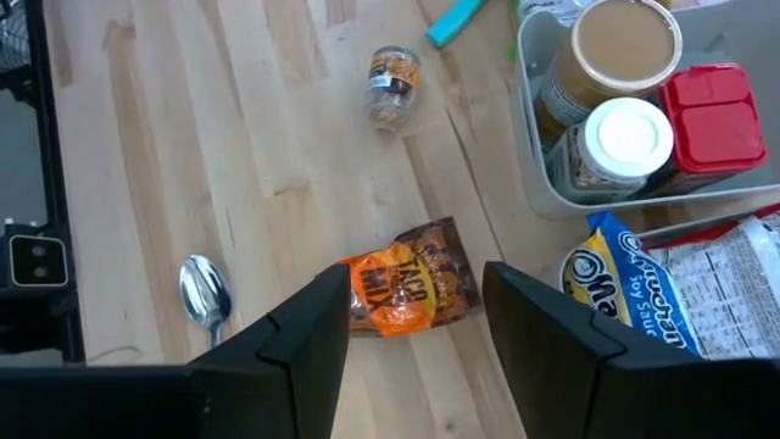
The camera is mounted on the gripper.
Operator: In a list sorted by increasing x-coordinate, would an object exactly at the image centre come before or after the grey bin located at 535,145?
Robot: before
Operator: Counting pixel columns from the left edge, does the grey bin located at 535,145 come before the middle column?
Robot: no
